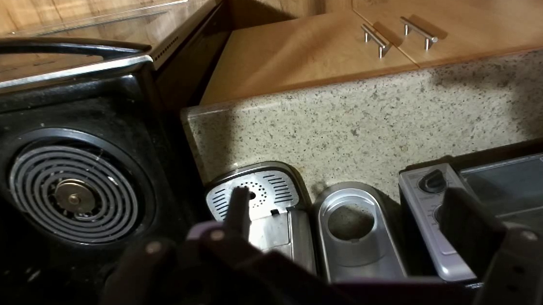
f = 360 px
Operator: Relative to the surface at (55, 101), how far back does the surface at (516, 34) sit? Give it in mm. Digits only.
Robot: 177
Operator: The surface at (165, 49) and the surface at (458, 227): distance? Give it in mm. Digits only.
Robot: 528
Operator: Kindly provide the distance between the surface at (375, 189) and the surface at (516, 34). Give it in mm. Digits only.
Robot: 399
